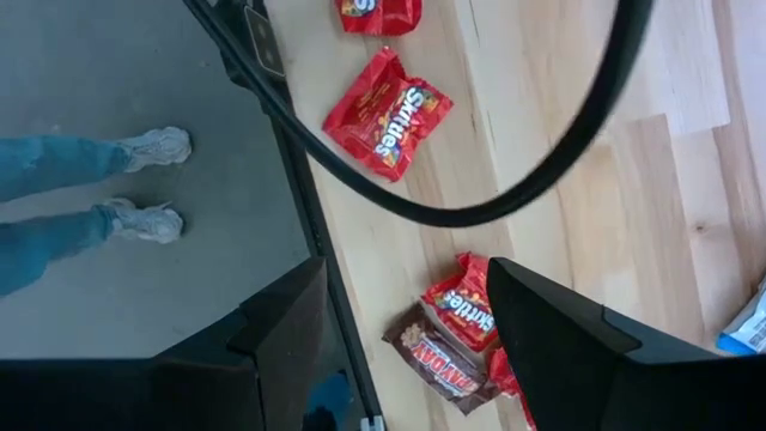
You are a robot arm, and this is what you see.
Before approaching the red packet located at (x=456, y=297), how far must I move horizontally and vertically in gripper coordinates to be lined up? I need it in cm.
right by 4.7 / down by 10.8
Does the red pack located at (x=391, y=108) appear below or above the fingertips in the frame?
above
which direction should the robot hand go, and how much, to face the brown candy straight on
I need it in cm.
right by 3.8 / down by 16.4
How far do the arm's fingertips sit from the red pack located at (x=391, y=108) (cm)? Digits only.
20.1
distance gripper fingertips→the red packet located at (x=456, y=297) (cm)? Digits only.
19.8
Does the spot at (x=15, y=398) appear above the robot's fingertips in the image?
no
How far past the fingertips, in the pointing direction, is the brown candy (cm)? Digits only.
14.7
